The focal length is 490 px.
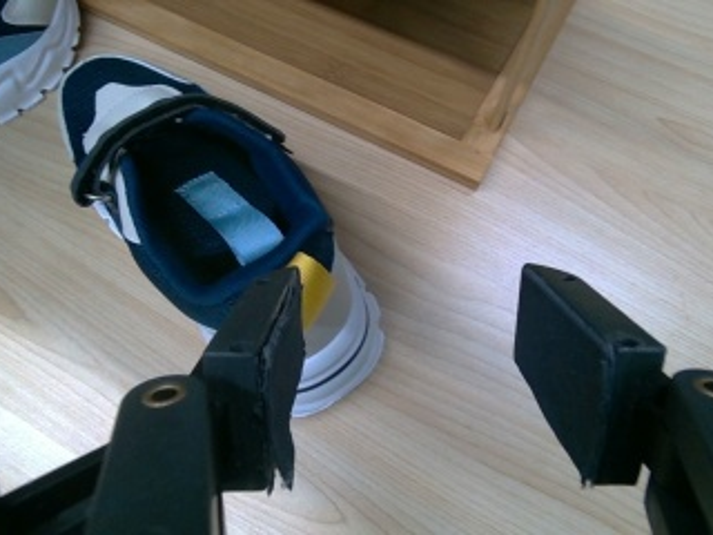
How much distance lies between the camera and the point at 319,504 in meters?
0.224

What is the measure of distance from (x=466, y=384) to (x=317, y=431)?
0.077 meters

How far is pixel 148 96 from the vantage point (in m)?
0.238

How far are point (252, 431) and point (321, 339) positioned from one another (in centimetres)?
12.6

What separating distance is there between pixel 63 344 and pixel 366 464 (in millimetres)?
167

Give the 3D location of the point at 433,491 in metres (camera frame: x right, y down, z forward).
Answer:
(0.036, 0.105, 0.224)

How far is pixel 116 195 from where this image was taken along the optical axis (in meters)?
0.181

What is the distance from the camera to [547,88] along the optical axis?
0.990ft

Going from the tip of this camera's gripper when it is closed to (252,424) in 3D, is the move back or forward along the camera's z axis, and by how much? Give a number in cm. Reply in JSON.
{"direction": "back", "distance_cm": 3.9}

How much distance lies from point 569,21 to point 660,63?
65 mm

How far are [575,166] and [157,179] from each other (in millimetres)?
229

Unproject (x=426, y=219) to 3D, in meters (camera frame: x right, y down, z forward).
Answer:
(0.040, -0.027, 0.273)

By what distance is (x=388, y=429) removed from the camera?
0.769ft

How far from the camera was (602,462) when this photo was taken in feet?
0.243

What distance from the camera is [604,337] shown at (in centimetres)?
7.3

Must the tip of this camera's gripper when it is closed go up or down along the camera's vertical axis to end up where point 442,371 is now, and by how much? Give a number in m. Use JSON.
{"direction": "down", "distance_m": 0.044}

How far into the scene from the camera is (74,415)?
0.791 feet

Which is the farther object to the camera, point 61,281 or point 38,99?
point 38,99

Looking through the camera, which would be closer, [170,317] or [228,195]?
[228,195]

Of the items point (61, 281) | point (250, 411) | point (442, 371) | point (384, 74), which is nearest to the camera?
point (250, 411)

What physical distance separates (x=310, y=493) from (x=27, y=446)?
0.140m

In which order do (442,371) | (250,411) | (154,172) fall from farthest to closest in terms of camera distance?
(442,371), (154,172), (250,411)

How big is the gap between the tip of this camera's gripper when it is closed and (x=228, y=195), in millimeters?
131

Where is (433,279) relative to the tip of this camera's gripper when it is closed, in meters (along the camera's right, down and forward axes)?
(0.029, -0.002, 0.148)

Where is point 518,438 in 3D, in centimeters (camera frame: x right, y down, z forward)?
(7.9, 8.3, 23.1)

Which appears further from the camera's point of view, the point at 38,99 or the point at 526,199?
the point at 38,99

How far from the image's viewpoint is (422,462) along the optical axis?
0.229m
